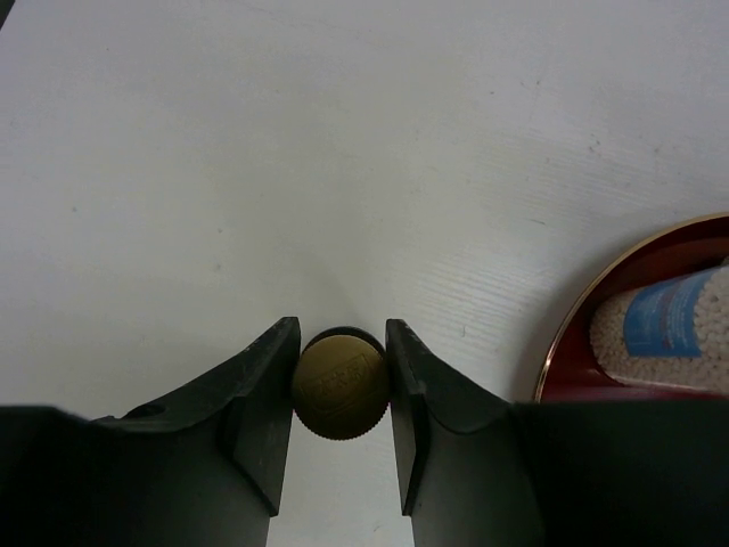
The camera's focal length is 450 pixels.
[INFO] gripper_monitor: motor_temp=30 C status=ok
Operator: From the camera, how far is the red tray at (x=565, y=342), in inches? Round it. Digits only.
Robot: 11
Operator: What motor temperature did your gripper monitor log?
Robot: The logged motor temperature is 30 C.
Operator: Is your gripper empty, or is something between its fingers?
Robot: Something is between its fingers
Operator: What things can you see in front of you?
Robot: Gold-topped round object, red gold-rimmed container, clear container of pale pellets, pale surface, gripper fingers
Operator: Estimate how far the spot at pixel (x=261, y=242) lies from the red tray at (x=565, y=342) in the physical scene. In inches, please. Round it. Digits only.
Robot: 8
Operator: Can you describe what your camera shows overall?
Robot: A pale, slightly marked surface fills most of the view, and two dark gripper fingers come in from the bottom with a round gold-topped object between them. On the right, a red container with a gold rim is partly in view, holding a clear container of small pale pellets with a blue label.
Operator: Estimate the true distance between the gold-capped bottle at (x=338, y=388) and the table at (x=341, y=136). In inches, please. Round it. Digits only.
Robot: 9
Operator: In this picture, how far from the camera is the gold-capped bottle at (x=338, y=388), in inches? Round it. Digits only.
Robot: 5
